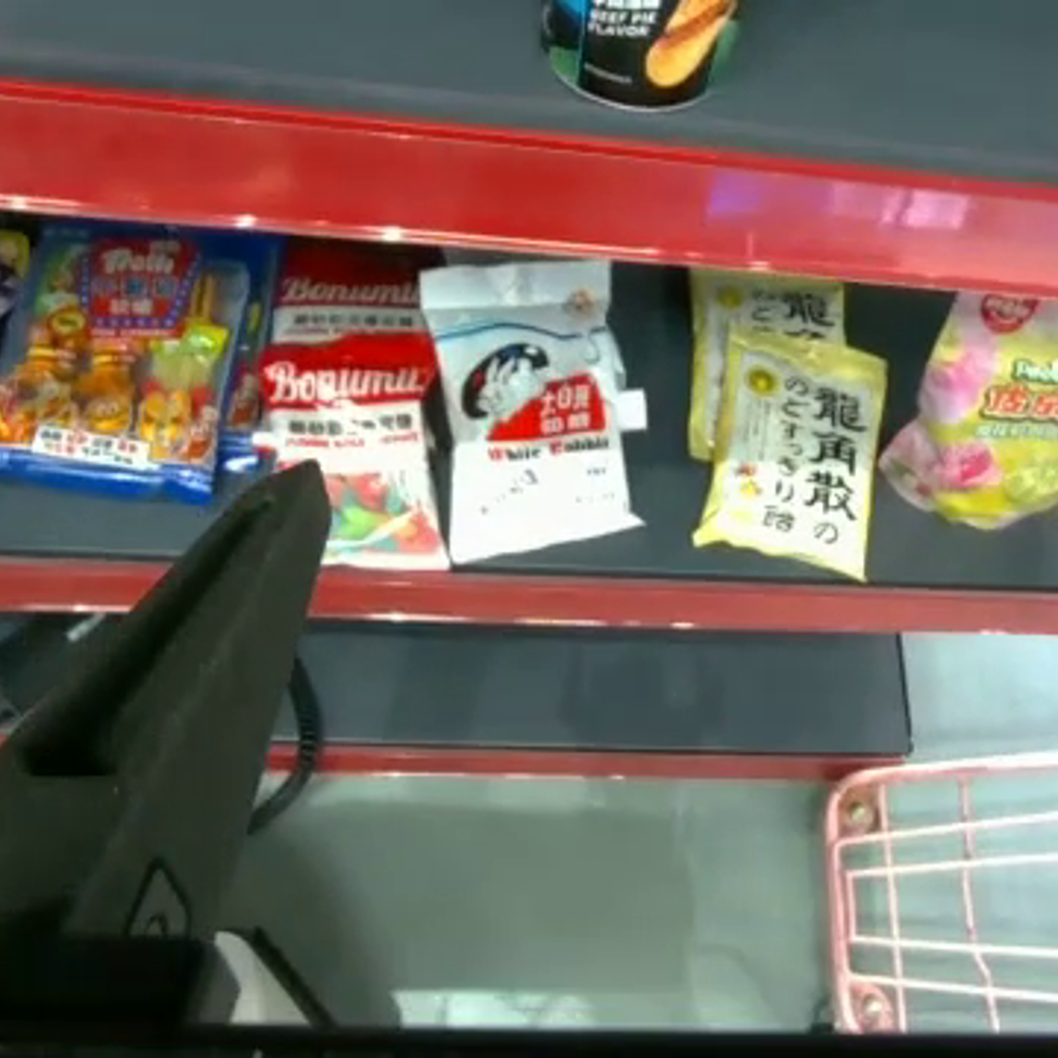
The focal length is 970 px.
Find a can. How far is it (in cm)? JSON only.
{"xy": [633, 48], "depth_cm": 29.7}
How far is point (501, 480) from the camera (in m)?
0.688
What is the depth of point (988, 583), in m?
0.740
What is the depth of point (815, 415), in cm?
74.6
